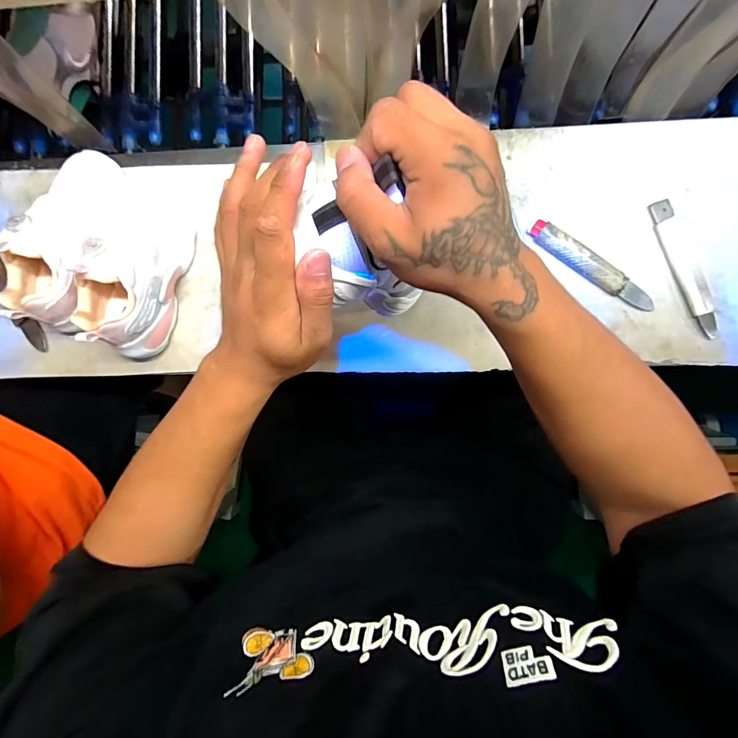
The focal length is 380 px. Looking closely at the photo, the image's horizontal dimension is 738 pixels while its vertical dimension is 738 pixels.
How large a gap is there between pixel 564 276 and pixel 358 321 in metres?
0.25

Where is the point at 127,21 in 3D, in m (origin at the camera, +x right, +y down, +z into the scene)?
(-0.366, -0.530, 0.539)

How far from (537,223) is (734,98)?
1.076ft

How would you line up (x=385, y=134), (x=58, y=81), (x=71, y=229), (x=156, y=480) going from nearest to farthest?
(x=385, y=134) < (x=156, y=480) < (x=71, y=229) < (x=58, y=81)

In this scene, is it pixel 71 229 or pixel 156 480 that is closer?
pixel 156 480

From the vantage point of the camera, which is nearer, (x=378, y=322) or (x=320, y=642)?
(x=320, y=642)

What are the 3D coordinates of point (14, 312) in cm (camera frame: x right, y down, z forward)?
(-38.8, -6.4, 40.9)

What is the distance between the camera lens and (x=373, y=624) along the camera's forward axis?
0.28 metres

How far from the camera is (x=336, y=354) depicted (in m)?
0.46

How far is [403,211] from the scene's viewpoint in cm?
20.3

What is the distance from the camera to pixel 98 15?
1.761 feet

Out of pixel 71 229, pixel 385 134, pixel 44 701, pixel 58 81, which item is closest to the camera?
pixel 385 134

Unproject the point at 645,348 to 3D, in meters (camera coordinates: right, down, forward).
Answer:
(0.325, -0.026, 0.443)

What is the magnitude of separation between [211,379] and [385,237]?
6.88 inches

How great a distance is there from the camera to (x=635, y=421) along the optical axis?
0.854 ft

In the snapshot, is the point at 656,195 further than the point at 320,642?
Yes

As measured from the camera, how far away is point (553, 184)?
1.493ft

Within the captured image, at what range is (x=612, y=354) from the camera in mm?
248

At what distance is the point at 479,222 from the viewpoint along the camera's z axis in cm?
19.7

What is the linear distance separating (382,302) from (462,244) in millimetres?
164

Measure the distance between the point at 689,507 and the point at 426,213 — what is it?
26.5cm

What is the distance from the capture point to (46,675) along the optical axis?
9.70 inches

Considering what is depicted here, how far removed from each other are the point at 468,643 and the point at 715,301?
0.45 meters
